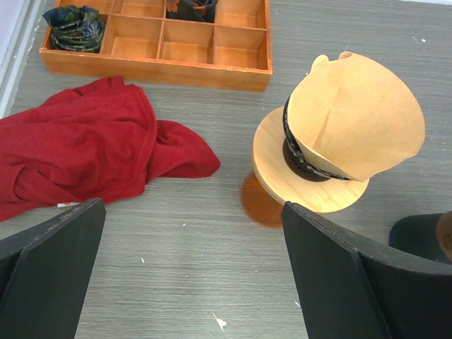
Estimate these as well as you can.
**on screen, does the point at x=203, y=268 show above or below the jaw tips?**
below

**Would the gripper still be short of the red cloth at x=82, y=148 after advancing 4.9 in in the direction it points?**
yep

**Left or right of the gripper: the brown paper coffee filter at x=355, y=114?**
right

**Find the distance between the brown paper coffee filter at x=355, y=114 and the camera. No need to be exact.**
around 11 in

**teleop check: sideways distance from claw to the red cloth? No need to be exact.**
left 6 in

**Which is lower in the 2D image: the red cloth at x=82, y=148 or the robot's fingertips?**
the robot's fingertips

